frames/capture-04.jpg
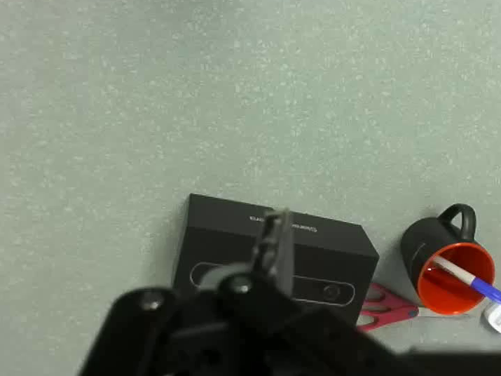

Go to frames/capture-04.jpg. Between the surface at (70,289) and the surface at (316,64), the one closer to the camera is the surface at (316,64).
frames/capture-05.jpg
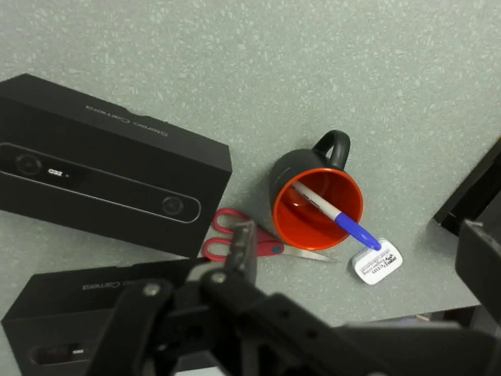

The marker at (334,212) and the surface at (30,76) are 30.7 cm apart.
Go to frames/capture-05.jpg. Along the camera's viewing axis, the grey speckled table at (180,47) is 37.2 cm out.
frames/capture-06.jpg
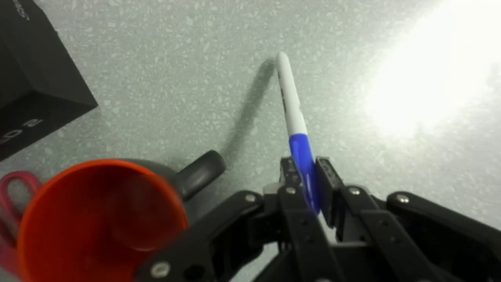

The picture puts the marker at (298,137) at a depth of 17.7 cm.
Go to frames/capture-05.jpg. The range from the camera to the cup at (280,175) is 38.2 cm.
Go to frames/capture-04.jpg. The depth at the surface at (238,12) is 50.0 cm.
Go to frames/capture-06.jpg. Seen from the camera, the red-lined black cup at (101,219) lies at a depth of 21.6 cm.
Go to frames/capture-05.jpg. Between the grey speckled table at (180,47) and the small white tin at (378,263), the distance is 34.3 cm.
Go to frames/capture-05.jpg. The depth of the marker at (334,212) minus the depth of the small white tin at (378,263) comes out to -11.2 cm.
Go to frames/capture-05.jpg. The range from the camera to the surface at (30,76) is 36.6 cm.
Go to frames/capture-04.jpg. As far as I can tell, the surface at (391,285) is 63.0 cm from the camera.
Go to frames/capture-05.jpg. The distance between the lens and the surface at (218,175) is 35.0 cm.
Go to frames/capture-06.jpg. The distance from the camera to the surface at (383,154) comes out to 24.4 cm.
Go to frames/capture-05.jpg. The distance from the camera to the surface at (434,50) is 39.0 cm.
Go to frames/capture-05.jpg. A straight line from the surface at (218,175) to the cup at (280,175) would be 6.7 cm long.
